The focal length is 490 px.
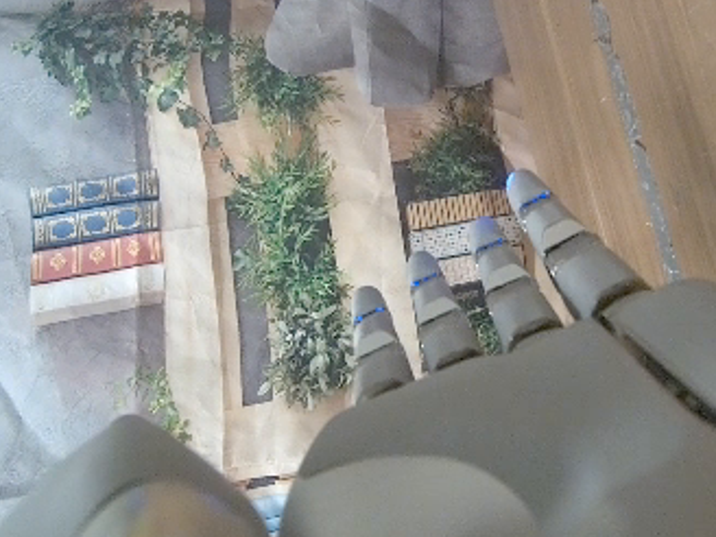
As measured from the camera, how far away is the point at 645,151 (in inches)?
9.37

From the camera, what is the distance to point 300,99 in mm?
546

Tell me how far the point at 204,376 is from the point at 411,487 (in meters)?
0.520

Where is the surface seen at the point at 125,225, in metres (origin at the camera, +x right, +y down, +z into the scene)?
(-0.244, -0.045, 0.585)

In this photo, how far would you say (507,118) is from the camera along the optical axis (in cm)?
51.0

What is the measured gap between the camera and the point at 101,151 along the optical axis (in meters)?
0.597

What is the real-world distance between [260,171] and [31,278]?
268 millimetres

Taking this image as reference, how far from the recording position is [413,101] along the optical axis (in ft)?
1.719

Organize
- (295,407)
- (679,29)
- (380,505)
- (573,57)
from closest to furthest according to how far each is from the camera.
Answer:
(380,505)
(679,29)
(573,57)
(295,407)

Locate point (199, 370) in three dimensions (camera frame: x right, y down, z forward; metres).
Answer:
(-0.157, 0.096, 0.555)

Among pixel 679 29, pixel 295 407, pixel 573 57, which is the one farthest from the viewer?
pixel 295 407

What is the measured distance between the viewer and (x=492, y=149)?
0.515 m

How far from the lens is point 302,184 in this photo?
21.44 inches

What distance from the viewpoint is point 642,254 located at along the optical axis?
0.904ft

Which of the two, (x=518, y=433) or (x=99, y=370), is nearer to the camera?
(x=518, y=433)

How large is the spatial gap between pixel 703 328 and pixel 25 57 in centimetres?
72.8

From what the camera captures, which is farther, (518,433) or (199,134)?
(199,134)

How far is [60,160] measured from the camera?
0.609 m

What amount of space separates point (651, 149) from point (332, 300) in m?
0.365

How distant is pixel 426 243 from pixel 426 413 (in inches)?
17.66

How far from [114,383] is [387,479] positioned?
0.563 metres

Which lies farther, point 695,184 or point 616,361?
point 695,184

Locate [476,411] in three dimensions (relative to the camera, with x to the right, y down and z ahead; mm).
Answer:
(18, 19, 71)
